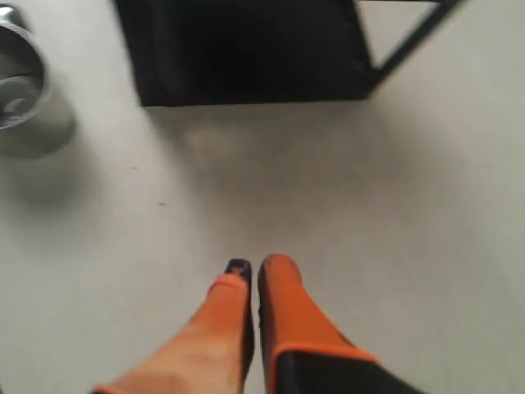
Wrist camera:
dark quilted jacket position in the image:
not found
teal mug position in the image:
not in frame
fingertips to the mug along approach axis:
24.7 centimetres
